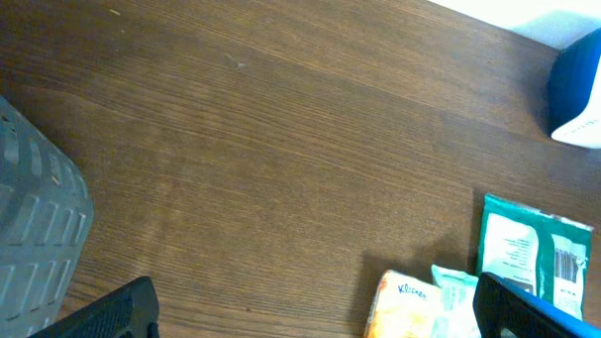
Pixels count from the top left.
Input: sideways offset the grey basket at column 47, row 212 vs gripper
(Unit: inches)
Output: left 6.3
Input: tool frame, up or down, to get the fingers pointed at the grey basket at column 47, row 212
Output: down
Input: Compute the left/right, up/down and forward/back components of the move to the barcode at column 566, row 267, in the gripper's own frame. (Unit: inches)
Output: right 10.6, then down 6.4, then forward 7.7
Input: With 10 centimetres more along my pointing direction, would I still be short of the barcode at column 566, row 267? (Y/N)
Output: Y
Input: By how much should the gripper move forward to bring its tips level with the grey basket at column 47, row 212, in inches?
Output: 3.5
